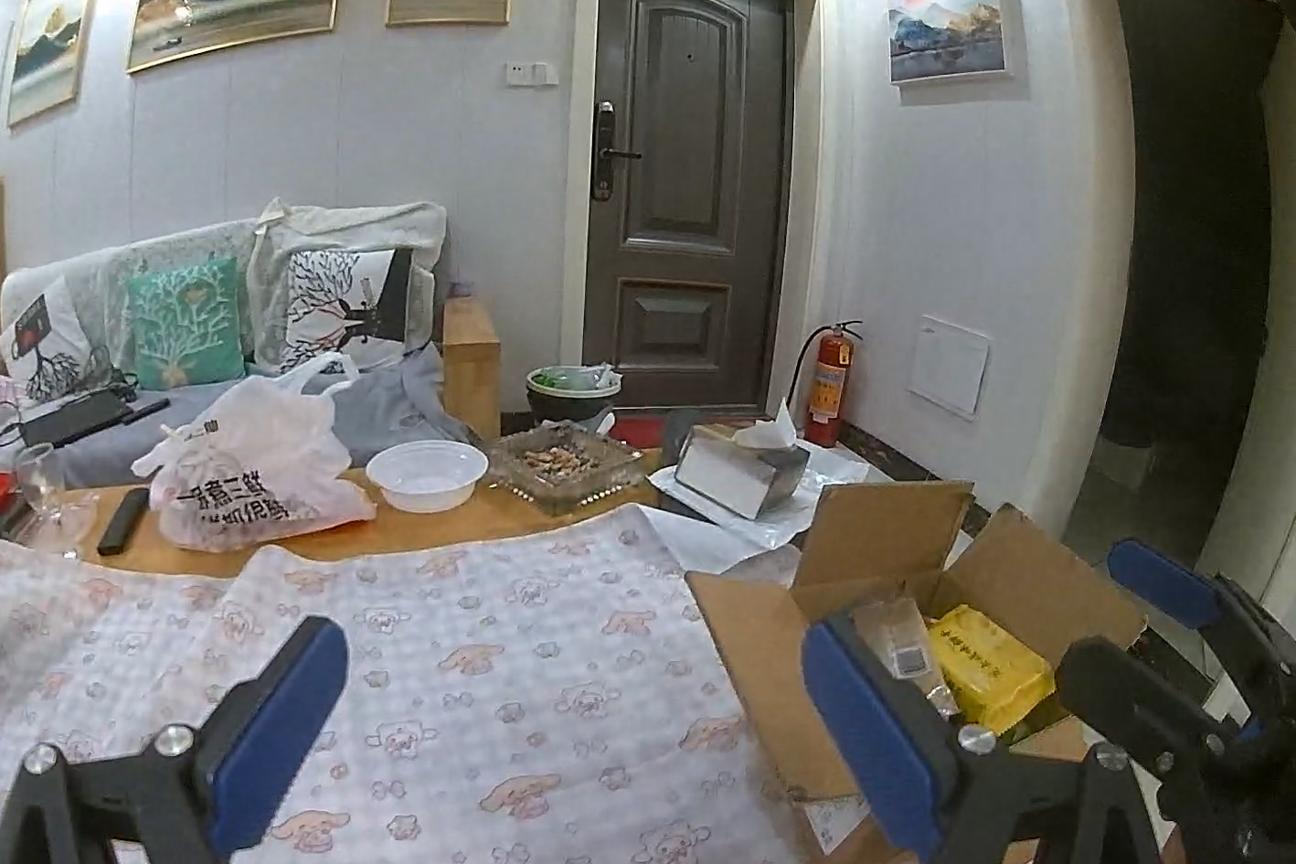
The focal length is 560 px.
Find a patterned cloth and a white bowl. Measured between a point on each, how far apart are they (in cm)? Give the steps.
Patterned cloth: pixel (487, 710), depth ≈ 36.6 cm
White bowl: pixel (428, 474), depth ≈ 63.5 cm
Gap across the image ≈ 19.4 cm
Depth gap = 63.5 - 36.6 = 26.9 cm
Straight-line distance = √(gap across the image² + depth gap²) = √(19.4² + 26.9²) = 33.2 cm
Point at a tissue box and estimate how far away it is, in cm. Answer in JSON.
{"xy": [738, 468], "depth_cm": 54.4}
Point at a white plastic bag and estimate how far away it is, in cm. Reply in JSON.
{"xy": [259, 473], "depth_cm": 46.1}
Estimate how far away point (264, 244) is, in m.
1.43
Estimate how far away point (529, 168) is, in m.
1.67
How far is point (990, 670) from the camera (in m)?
0.23
